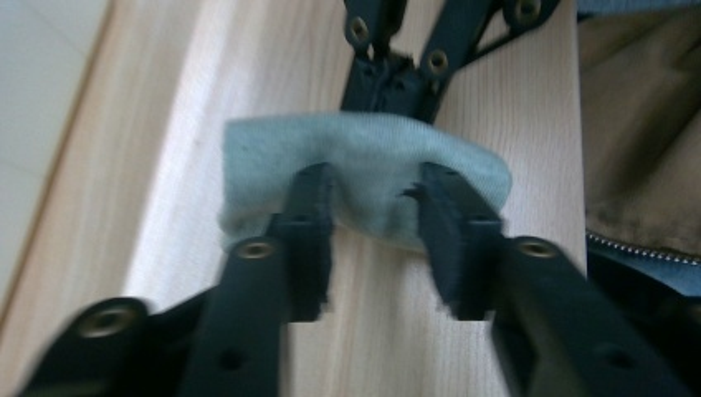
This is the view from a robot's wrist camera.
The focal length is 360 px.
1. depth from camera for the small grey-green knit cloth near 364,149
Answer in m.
0.090m
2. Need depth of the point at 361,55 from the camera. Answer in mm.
92mm
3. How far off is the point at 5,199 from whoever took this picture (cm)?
13.2cm
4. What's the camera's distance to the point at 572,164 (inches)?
5.7in
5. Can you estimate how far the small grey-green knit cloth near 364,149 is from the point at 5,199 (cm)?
13.8cm
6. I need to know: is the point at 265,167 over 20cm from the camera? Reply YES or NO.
NO
